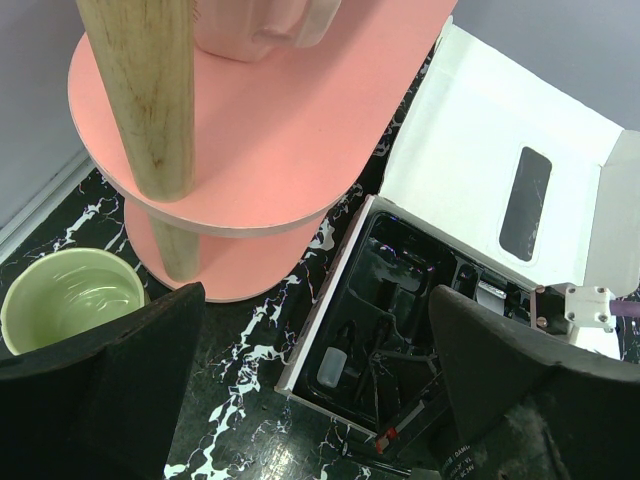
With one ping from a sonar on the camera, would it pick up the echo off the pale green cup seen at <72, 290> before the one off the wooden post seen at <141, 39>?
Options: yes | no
no
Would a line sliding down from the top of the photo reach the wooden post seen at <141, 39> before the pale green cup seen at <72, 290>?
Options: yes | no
yes
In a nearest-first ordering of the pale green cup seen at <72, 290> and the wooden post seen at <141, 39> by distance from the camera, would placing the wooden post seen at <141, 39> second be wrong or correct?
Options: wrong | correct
wrong
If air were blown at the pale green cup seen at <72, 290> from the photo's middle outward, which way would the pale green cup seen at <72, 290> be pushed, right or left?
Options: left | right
left
